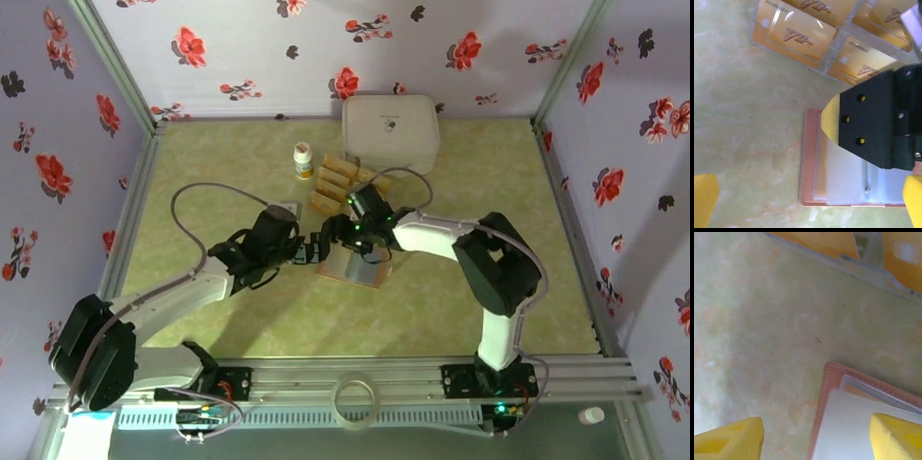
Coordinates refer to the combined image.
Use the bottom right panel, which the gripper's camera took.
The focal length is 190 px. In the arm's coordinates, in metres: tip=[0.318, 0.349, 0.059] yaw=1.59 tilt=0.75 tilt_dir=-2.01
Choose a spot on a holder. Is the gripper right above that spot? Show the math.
Holder: pixel (831, 378)
Where the gripper would land: (856, 398)
Gap right in the image: about -0.019 m
Gap up in the image: about 0.010 m
Image right, in the arm's axes = (cos(yaw), sin(yaw)) = (cos(1.59), sin(1.59)) = (-0.019, 1.000)
Image up, in the arm's axes = (-sin(yaw), cos(yaw)) = (-1.000, -0.019)
Move = gap right * image right + gap up * image up = -0.019 * (-0.019, 1.000) + 0.010 * (-1.000, -0.019) = (-0.010, -0.019) m
New position = tip + move = (0.318, 0.349) + (-0.010, -0.019) = (0.308, 0.330) m
Distance to move = sqrt((-0.010)^2 + (-0.019)^2) = 0.021 m
Lined up (within 0.02 m)? 0.021 >= 0.02, so no
